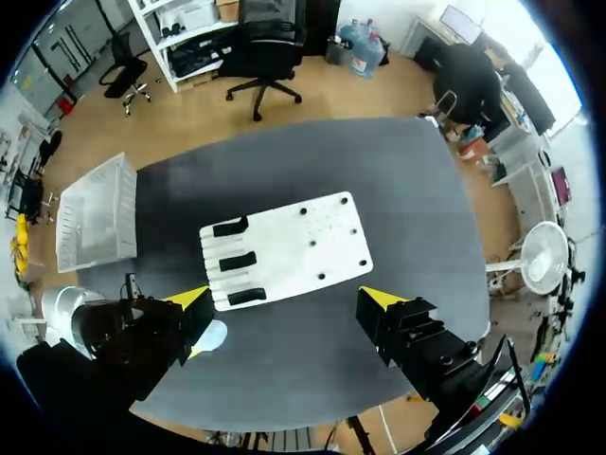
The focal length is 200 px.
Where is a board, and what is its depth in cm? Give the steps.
Pixel: (304, 241)
Opposite edges: (275, 209), (296, 295)
Size in pixels = sqrt((296 - 275)^2 + (295 - 209)^2) = 89 px
True size ≈ 15.9 cm
Distance = focal length * true size / size in pixels = 200 * 15.9 / 89 = 35.7 cm
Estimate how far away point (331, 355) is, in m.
0.308
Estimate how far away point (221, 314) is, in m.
0.324
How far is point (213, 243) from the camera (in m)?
0.348
